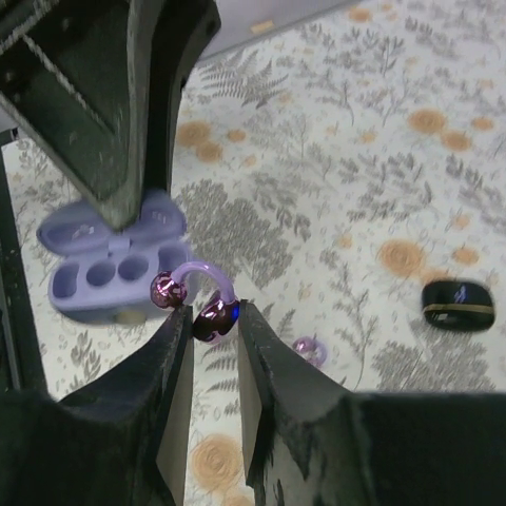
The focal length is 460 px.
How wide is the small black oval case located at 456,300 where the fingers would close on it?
5.2 cm

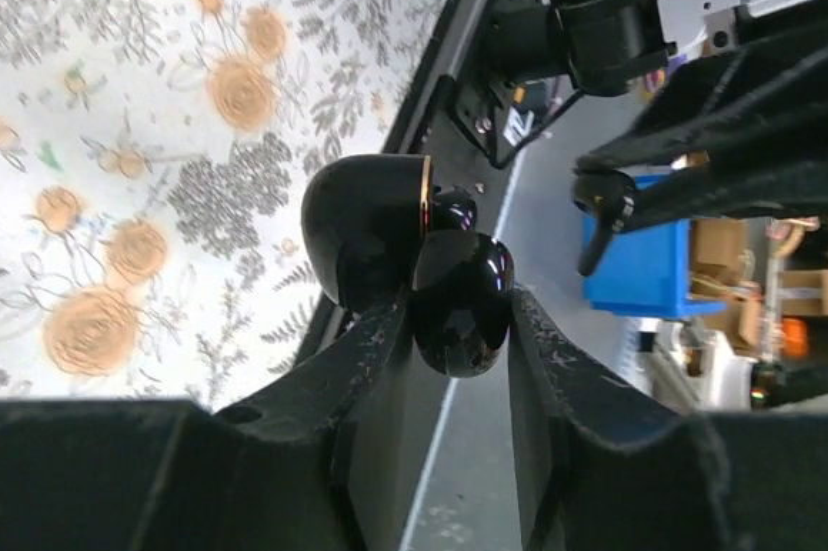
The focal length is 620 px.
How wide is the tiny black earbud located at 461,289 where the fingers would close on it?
2.2 cm

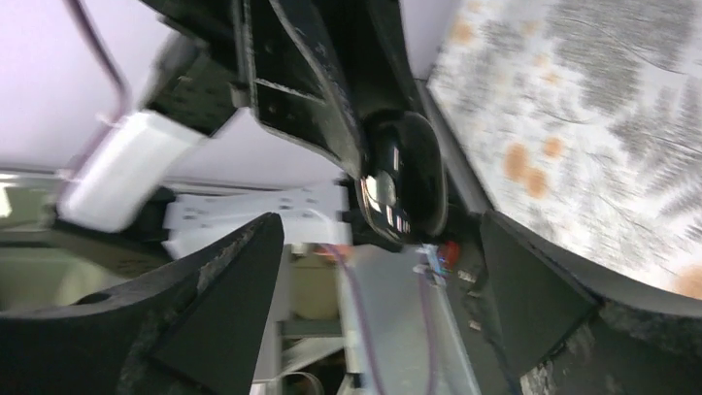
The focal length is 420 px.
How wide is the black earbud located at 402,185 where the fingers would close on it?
3.3 cm

